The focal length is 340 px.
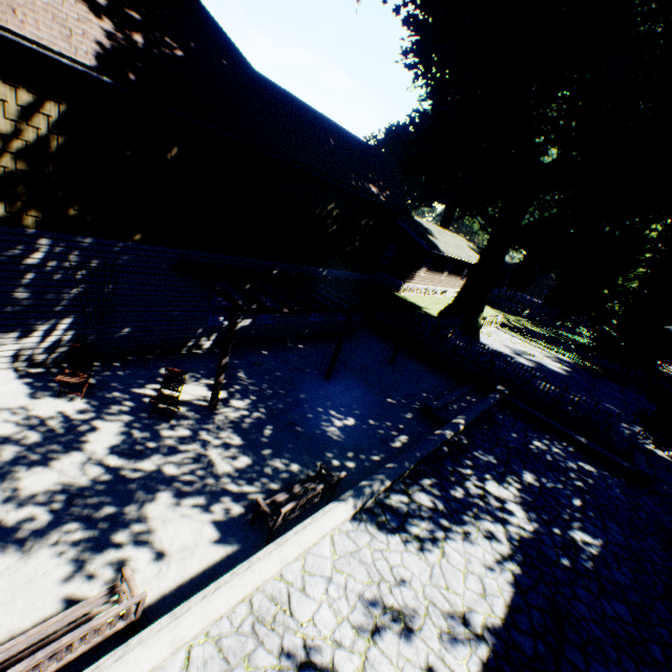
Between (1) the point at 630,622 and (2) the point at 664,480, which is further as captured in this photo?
(2) the point at 664,480

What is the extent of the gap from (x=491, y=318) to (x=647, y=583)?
2245 centimetres

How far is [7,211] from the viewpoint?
6949 mm

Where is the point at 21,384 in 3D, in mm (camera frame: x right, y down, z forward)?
(-7396, 1148, 7902)

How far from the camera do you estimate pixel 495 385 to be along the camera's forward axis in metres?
16.5

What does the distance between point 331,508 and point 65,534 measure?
4289mm

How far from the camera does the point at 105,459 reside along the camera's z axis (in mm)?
6848

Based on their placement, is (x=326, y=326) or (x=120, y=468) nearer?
(x=120, y=468)

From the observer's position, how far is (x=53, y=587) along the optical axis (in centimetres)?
476

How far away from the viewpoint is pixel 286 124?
448 inches

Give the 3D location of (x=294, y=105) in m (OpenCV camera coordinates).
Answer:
(-1.54, -8.58, 12.52)

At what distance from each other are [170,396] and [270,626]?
5.73m

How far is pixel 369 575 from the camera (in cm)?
534

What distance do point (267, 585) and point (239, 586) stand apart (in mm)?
577

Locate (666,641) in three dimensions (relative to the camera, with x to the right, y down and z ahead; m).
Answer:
(5.92, 5.47, 6.03)

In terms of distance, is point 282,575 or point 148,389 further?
point 148,389

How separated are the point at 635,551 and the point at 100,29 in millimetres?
16928

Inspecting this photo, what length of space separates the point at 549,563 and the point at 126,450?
9074mm

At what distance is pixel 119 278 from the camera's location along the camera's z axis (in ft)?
29.6

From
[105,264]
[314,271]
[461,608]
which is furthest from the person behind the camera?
[314,271]

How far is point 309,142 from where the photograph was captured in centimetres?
1207

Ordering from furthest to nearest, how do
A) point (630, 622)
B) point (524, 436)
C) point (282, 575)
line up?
point (524, 436) > point (630, 622) > point (282, 575)

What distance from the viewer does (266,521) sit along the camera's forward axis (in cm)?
621
